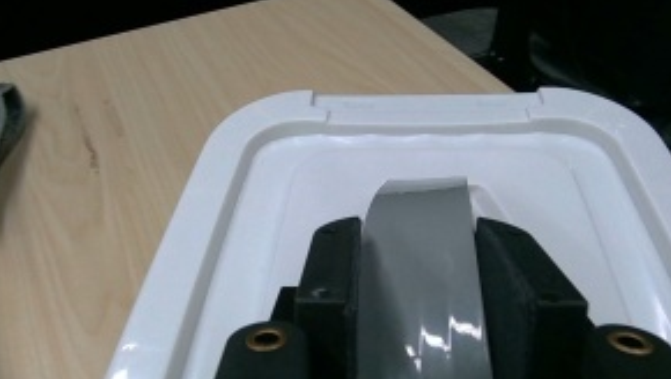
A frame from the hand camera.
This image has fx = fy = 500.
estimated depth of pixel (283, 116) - 19.9 centimeters.
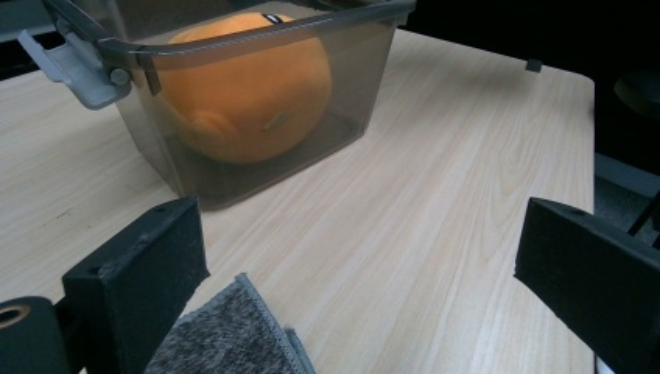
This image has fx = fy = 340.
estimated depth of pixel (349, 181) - 29.1 centimeters.
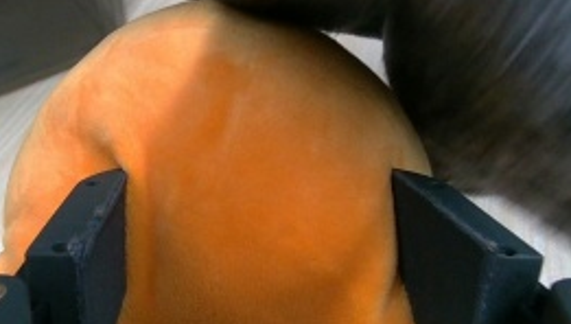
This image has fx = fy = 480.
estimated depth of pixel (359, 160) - 9.1 centimeters.
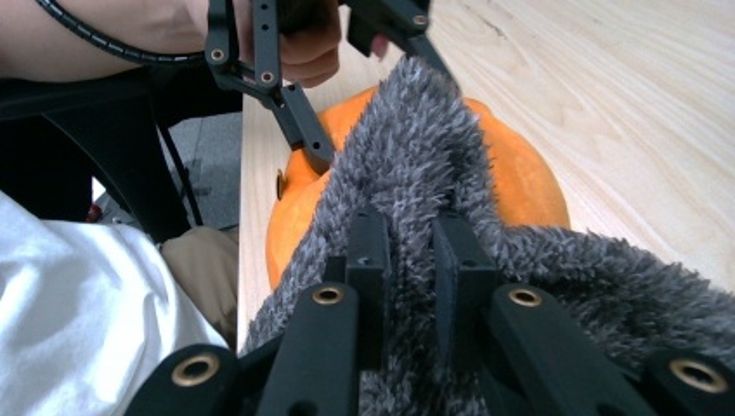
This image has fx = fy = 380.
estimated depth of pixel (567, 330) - 6.0 centimeters.
